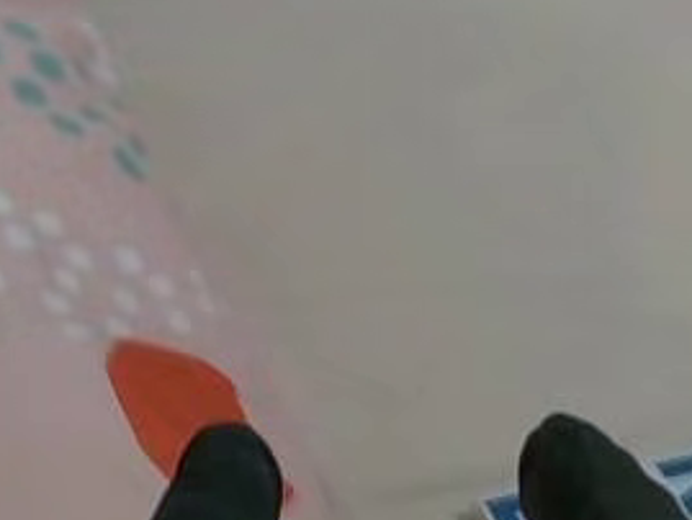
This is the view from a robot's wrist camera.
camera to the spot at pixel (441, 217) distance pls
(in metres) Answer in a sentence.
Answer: The spot at pixel (441, 217) has a depth from the camera of 0.441 m.
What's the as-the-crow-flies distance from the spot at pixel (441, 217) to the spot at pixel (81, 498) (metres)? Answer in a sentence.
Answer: The distance from the spot at pixel (441, 217) to the spot at pixel (81, 498) is 0.272 m.
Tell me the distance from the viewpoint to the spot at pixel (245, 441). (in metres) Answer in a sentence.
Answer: From the lens, the spot at pixel (245, 441) is about 0.100 m away.
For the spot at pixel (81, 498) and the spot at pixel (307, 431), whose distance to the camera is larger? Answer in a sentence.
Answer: Out of the spot at pixel (81, 498) and the spot at pixel (307, 431), the one further from the camera is the spot at pixel (307, 431).
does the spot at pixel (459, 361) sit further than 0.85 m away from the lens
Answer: no
